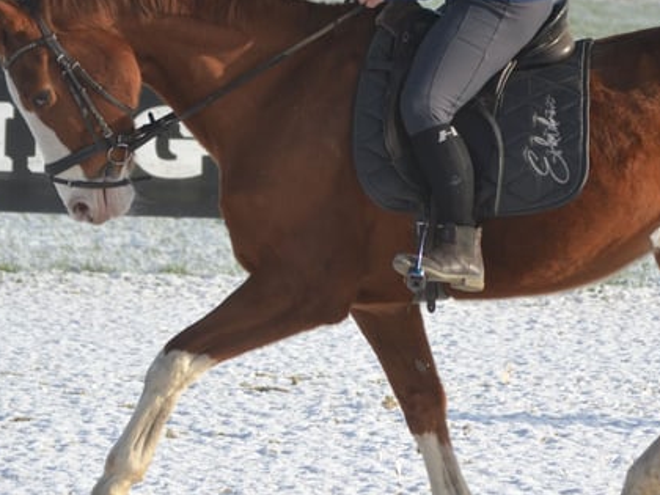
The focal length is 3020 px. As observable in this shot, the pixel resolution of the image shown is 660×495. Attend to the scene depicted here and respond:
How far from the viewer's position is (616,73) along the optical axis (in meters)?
9.90

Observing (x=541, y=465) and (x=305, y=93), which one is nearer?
(x=305, y=93)

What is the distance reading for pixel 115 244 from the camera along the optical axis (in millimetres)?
27404

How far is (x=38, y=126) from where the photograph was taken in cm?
989

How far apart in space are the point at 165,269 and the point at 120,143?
14.9 m

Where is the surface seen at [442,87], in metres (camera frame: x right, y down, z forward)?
(0.35, -0.50, 9.36)

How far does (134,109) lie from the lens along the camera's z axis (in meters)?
10.00

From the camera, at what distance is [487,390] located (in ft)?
52.4

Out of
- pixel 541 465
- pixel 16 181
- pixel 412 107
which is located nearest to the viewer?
pixel 412 107

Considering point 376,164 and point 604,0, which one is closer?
point 376,164

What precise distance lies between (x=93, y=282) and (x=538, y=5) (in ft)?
44.9

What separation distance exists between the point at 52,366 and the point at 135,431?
283 inches

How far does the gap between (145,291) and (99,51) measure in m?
12.5

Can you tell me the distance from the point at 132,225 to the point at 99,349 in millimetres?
12294

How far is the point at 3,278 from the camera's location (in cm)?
2301

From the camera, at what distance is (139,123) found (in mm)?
20946

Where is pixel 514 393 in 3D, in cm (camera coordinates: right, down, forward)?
(97, 77, 1581)

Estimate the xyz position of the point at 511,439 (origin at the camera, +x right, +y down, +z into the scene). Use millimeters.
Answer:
(830, 877, 13800)

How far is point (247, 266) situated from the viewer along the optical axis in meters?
9.81

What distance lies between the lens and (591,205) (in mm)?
9657

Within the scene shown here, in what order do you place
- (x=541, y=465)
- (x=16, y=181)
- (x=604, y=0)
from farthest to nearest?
1. (x=604, y=0)
2. (x=16, y=181)
3. (x=541, y=465)

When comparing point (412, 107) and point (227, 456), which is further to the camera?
point (227, 456)

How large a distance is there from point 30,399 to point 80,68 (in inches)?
218
